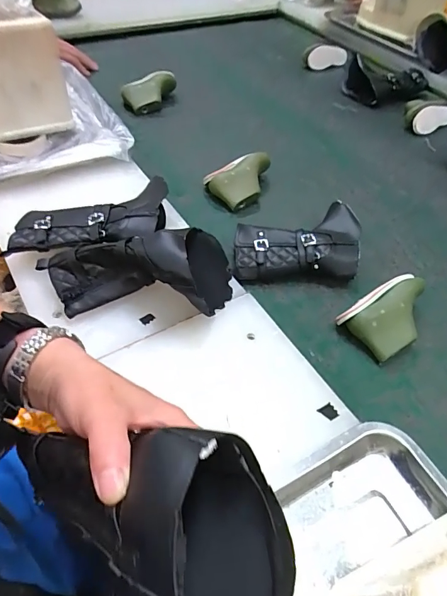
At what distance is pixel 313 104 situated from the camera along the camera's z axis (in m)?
1.038

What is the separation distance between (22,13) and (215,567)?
28.70 inches

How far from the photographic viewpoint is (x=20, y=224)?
20.23 inches

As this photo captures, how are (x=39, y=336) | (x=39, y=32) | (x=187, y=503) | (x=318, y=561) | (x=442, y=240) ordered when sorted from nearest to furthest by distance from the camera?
1. (x=187, y=503)
2. (x=39, y=336)
3. (x=318, y=561)
4. (x=39, y=32)
5. (x=442, y=240)

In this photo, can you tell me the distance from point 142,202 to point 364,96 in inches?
29.05

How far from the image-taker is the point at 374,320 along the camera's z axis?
51.7 cm

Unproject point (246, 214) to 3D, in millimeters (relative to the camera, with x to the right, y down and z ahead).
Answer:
(39, -142, 687)

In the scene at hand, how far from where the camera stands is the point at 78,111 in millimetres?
747

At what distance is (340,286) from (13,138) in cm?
56.1

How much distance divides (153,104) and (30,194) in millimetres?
362

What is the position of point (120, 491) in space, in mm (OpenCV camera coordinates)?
(-49, 91, 190)

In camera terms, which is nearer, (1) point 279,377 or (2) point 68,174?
(1) point 279,377

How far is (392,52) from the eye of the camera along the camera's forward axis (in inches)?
46.80

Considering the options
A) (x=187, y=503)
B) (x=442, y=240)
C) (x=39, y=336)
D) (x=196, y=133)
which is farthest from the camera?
(x=196, y=133)

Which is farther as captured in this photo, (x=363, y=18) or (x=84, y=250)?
(x=363, y=18)

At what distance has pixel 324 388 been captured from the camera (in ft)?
1.445

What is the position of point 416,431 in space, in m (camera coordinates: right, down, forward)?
(0.220, 0.153, 0.461)

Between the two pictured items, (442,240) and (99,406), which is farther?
(442,240)

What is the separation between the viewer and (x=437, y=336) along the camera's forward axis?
0.560 m

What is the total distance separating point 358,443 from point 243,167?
499 mm

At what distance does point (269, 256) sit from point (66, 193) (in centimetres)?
33.1

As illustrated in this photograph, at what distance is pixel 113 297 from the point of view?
478mm

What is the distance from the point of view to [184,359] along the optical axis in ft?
1.543
